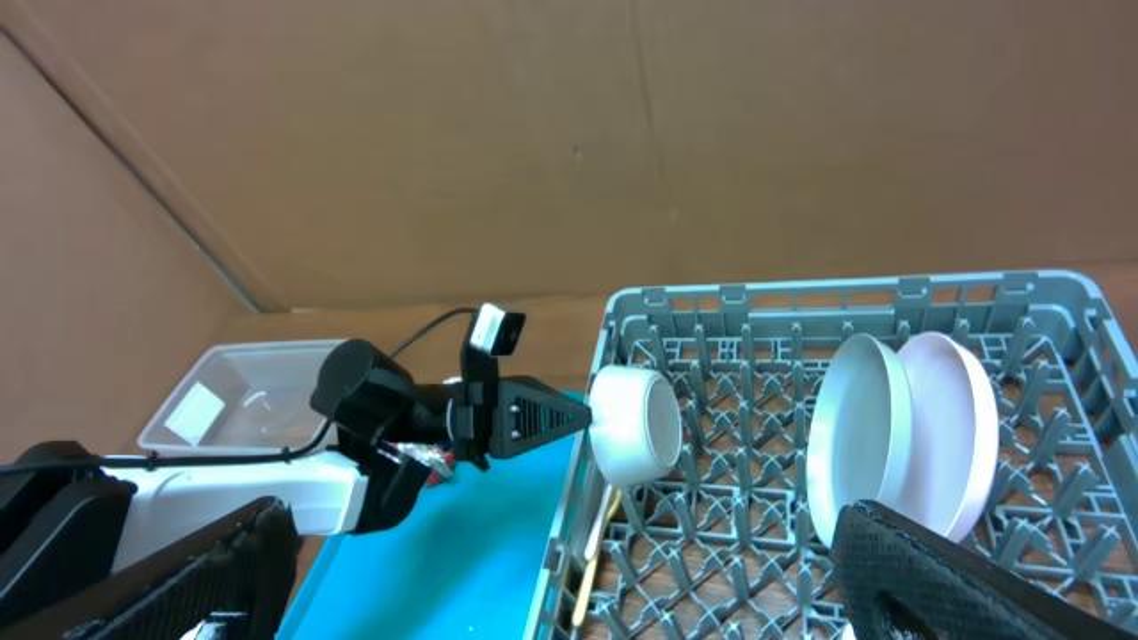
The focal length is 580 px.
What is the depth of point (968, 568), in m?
0.067
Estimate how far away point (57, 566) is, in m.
0.302
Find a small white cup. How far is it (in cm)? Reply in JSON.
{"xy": [637, 427], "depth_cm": 49.9}
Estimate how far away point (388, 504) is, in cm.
49.1
